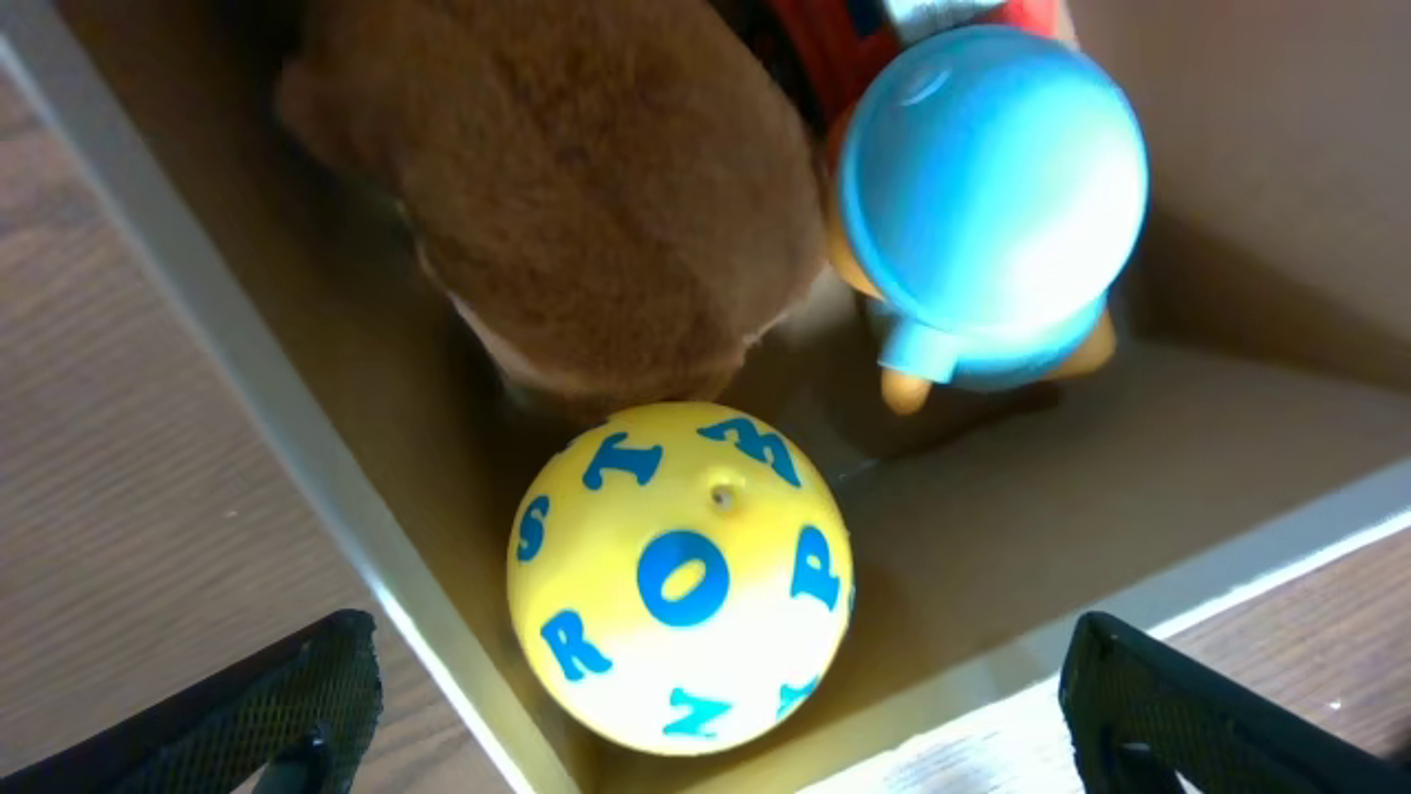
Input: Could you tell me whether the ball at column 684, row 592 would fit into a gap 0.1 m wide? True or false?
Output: True
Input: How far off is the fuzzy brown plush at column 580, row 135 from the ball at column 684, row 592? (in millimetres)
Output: 73 mm
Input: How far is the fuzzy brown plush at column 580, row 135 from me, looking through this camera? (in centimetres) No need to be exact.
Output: 11 cm
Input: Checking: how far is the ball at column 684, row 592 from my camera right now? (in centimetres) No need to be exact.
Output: 11 cm
